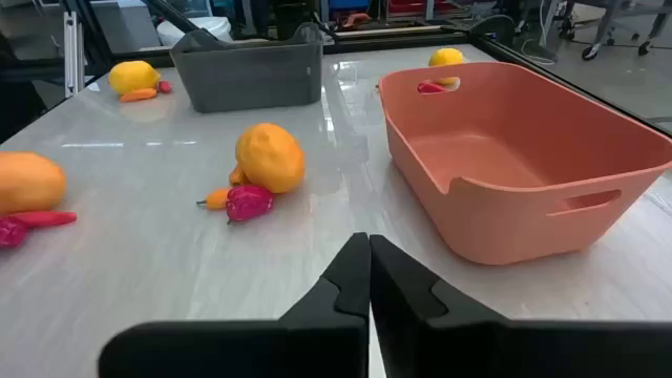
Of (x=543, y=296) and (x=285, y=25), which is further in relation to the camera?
(x=285, y=25)

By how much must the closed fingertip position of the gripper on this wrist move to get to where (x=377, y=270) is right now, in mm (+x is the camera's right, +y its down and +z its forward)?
(0, 2, -22)

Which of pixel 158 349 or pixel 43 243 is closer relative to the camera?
pixel 158 349

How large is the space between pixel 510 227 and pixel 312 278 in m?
0.13

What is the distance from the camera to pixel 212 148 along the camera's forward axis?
1.281 feet

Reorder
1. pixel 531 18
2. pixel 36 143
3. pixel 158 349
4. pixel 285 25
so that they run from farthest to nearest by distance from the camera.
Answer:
pixel 531 18 > pixel 285 25 > pixel 36 143 > pixel 158 349

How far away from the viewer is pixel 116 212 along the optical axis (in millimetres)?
304

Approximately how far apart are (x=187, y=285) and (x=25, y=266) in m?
0.13

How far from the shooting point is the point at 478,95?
35.9 centimetres

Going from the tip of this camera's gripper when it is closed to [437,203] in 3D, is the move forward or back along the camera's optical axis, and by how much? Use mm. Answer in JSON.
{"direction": "forward", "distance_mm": 130}

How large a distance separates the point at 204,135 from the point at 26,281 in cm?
22.6

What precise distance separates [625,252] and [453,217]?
0.14m

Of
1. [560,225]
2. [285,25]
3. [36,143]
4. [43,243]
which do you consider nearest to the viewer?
[560,225]

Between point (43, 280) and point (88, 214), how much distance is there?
7.3cm

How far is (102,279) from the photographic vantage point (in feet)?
0.80

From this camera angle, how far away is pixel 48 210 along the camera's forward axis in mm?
302

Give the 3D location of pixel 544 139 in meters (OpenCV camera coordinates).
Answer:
(0.184, -0.046, 0.301)

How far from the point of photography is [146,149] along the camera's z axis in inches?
15.49

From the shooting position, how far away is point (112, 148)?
1.307 ft

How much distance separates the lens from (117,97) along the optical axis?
53.5 centimetres

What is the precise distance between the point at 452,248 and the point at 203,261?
185 mm

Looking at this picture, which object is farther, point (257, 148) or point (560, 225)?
point (257, 148)

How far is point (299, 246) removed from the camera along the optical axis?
0.876 ft

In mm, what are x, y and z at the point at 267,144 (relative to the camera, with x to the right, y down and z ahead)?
(-61, -40, 297)

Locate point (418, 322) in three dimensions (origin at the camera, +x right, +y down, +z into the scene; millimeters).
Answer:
(14, 24, 61)

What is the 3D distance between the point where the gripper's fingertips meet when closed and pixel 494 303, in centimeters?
15.2

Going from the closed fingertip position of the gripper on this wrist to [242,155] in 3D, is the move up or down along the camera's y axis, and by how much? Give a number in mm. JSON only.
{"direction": "up", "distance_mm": 49}
